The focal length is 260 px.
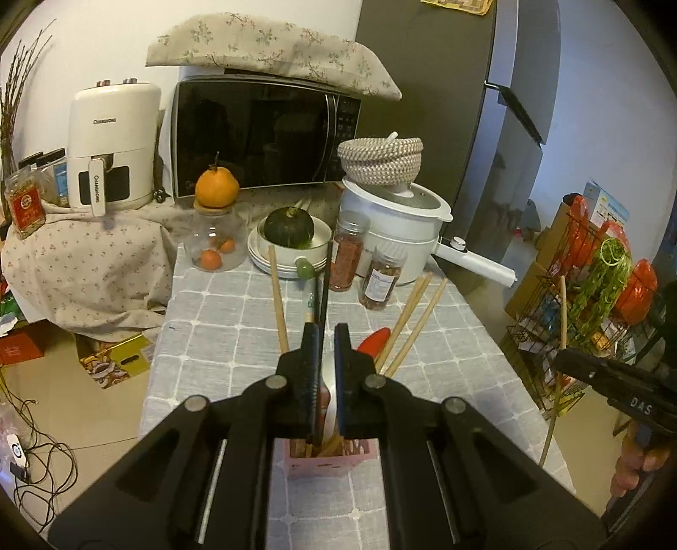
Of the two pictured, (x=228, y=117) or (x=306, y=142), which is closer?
(x=228, y=117)

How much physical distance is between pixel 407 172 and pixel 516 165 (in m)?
0.541

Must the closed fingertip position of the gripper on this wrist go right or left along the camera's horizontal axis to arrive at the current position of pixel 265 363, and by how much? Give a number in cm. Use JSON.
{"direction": "left", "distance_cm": 8.6}

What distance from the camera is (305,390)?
81 mm

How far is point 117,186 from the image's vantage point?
39.6 cm

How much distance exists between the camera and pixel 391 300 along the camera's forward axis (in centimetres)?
49.9

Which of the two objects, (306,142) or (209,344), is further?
(306,142)

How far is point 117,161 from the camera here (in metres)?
0.370

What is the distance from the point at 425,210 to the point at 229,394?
434mm

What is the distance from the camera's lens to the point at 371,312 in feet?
1.530

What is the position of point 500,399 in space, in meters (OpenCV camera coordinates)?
(0.288, 0.221, 0.319)

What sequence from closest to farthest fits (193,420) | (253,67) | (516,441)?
1. (193,420)
2. (516,441)
3. (253,67)

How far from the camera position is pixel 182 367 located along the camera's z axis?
0.297m

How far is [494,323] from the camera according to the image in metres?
0.981

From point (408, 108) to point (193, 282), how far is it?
2.434ft

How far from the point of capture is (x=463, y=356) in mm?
398

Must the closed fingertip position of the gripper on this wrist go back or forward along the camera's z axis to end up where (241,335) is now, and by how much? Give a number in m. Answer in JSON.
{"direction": "forward", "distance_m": 0.238}

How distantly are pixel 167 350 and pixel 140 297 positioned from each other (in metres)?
0.305

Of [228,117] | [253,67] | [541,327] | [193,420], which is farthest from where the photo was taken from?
[541,327]

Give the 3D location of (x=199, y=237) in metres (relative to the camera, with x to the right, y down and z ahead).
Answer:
(-0.241, -0.055, 0.449)

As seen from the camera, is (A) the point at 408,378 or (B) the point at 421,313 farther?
(B) the point at 421,313

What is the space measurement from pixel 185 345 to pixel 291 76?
1.775ft

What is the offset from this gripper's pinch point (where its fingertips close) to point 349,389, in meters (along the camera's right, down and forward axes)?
(0.008, 0.008, -0.047)

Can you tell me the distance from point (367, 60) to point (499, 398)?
2.509ft

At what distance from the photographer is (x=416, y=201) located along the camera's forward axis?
489 millimetres

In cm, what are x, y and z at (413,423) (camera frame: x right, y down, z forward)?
(2.4, 4.5, 6.1)

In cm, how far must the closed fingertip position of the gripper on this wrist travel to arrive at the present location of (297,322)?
29.3
